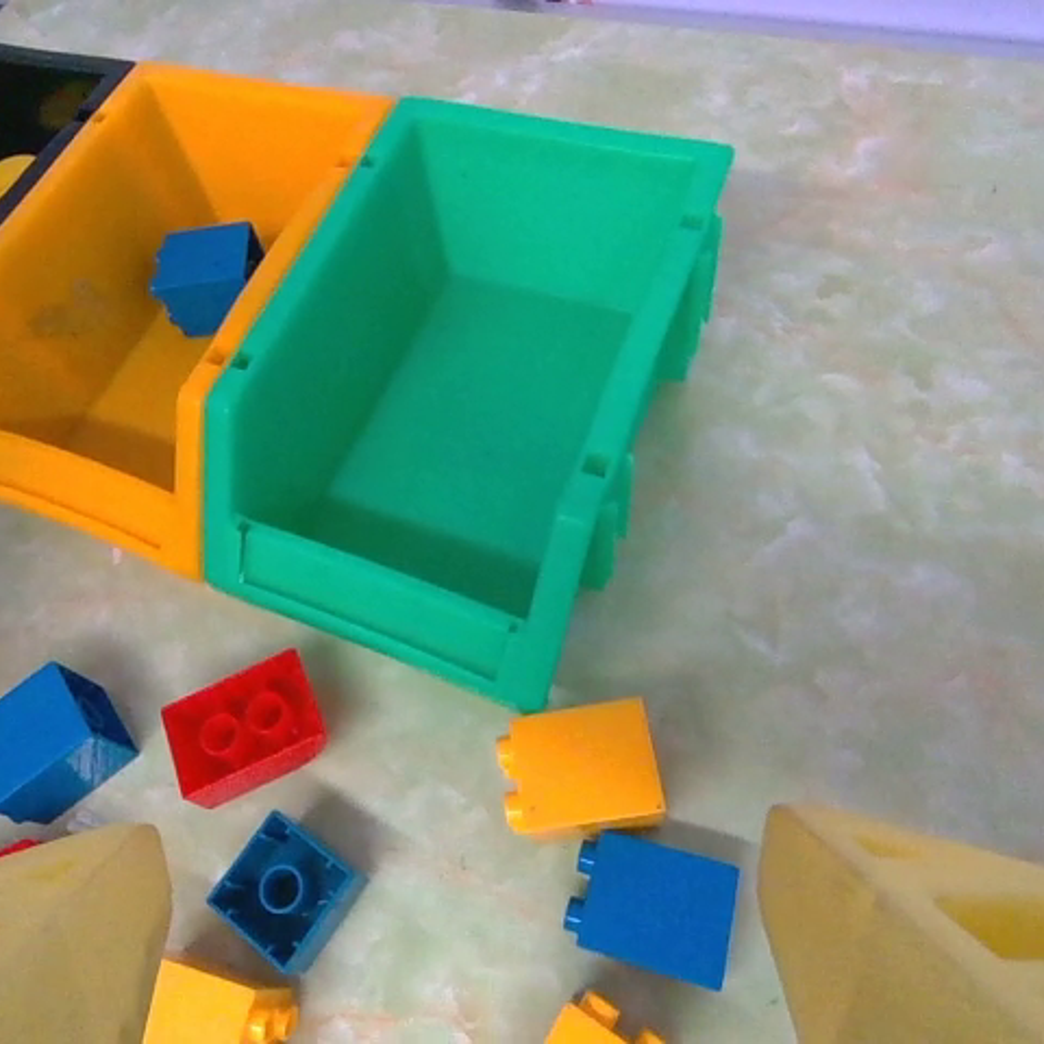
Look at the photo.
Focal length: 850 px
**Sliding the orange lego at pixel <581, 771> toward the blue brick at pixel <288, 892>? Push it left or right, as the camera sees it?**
left

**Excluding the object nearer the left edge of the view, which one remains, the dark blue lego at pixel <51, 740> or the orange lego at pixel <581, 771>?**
the orange lego

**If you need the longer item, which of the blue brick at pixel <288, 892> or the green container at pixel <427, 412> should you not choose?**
the blue brick

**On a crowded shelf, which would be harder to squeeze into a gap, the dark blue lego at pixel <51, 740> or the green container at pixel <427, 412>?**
the green container

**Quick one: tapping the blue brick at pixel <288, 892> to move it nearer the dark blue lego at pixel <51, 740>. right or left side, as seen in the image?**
right

